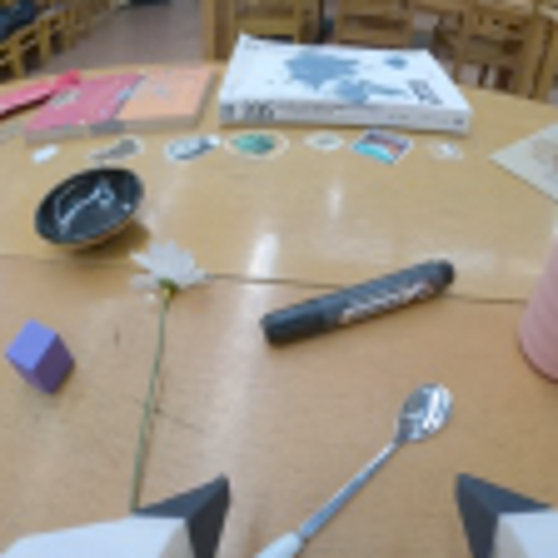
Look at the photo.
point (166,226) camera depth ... 343 mm.
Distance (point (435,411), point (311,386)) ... 73 mm.
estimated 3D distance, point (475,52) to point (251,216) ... 2176 mm.
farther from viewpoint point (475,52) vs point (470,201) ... Point (475,52).
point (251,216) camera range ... 352 mm.
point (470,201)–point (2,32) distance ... 3745 mm.
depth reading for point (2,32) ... 2478 mm.
